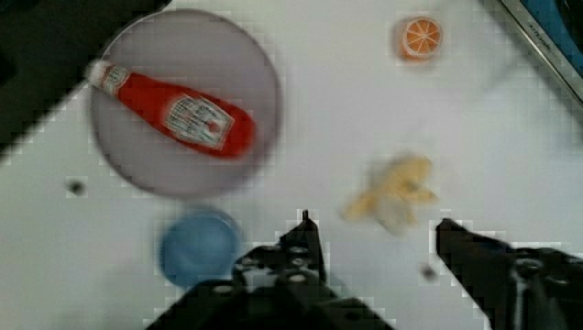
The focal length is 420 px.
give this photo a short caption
toy food and dishes on a white table
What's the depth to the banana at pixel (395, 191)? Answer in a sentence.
The distance between the lens and the banana at pixel (395, 191) is 23.1 inches.
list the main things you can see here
red bottle, grey plate, blue dish, banana, orange piece, gripper fingers
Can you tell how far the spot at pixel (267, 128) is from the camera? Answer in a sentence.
The spot at pixel (267, 128) appears at a camera distance of 22.8 inches.
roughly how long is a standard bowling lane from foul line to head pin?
about 18 metres, or 60 feet
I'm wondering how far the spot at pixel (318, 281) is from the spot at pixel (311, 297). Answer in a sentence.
In the real scene, the spot at pixel (311, 297) and the spot at pixel (318, 281) are separated by 0.5 inches, point to point.
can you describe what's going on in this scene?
a gripper's dark fingers reach in over a white tabletop from the bottom of the view. a red bottle lies on a round grey plate, with a small blue round dish nearby. there's also a yellow peeled banana and a little orange piece on the table.
